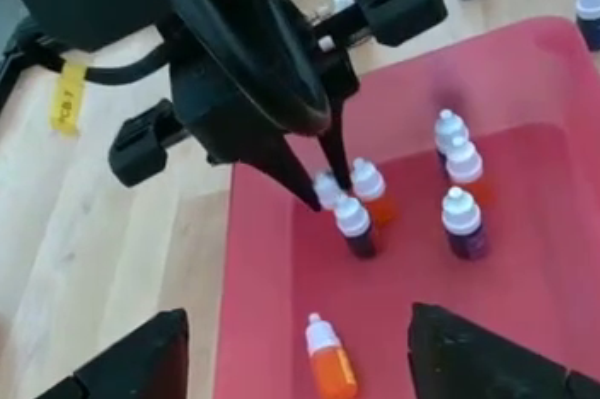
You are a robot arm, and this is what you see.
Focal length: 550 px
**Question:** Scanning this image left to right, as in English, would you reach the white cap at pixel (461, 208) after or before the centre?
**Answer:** after

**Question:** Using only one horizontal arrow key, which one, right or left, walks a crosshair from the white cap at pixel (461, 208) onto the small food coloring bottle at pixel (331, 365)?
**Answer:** left

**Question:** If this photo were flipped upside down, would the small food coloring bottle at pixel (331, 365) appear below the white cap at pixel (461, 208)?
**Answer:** no

